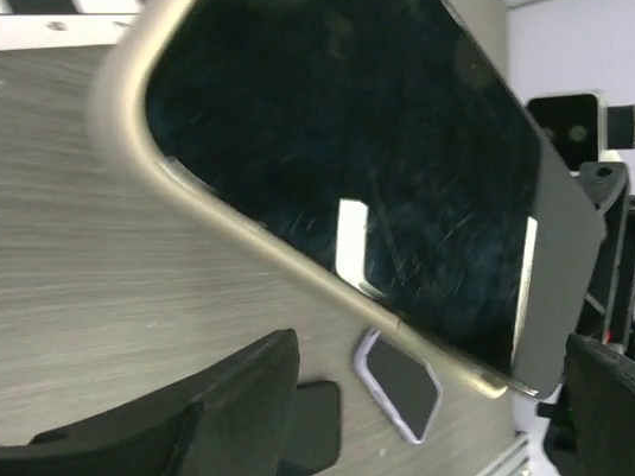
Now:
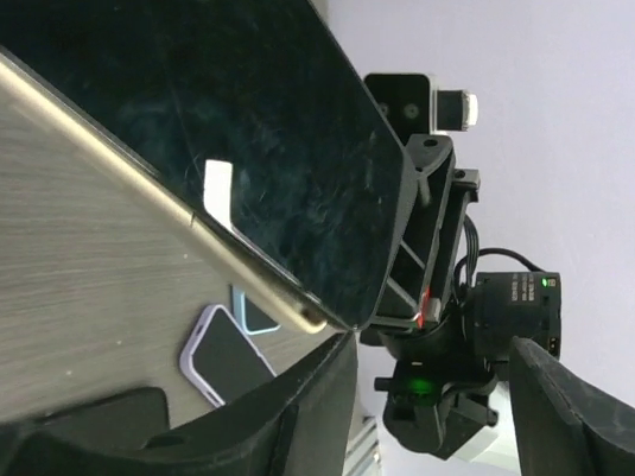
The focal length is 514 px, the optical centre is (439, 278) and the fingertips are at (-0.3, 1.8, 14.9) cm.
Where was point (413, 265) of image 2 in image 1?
[593, 312]
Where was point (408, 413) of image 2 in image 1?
[570, 444]
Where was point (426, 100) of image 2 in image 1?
[594, 120]
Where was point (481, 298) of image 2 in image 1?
out of view
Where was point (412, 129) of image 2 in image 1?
[582, 158]
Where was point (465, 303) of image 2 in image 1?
out of view
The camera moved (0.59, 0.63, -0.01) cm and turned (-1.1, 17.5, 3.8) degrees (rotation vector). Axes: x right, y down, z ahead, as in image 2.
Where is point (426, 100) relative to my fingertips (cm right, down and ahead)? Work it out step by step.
Match in image 1: (594, 120)
Lens distortion: too large to triangulate
Estimated depth: about 29.1 cm
Right of the camera = (x - centre x) * depth / focal length = (426 - 439) * 29.1 / 514 = -0.7 cm
Down from the camera = (y - centre y) * depth / focal length = (100 - 278) * 29.1 / 514 = -10.1 cm
Offset = (right, down, depth) - fingertips = (-0.7, -10.1, 29.1) - (-0.3, 1.8, 14.9) = (-0.4, -11.9, 14.2) cm
Between the fingers? no
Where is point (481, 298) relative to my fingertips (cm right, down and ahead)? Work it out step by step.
Match in image 1: out of view, so can't triangulate
Estimated depth: about 31.1 cm
Right of the camera = (x - centre x) * depth / focal length = (481 - 439) * 31.1 / 514 = 2.5 cm
Down from the camera = (y - centre y) * depth / focal length = (298 - 278) * 31.1 / 514 = 1.2 cm
Offset = (right, down, depth) - fingertips = (2.5, 1.2, 31.1) - (-0.3, 1.8, 14.9) = (2.8, -0.6, 16.2) cm
Between the fingers? no
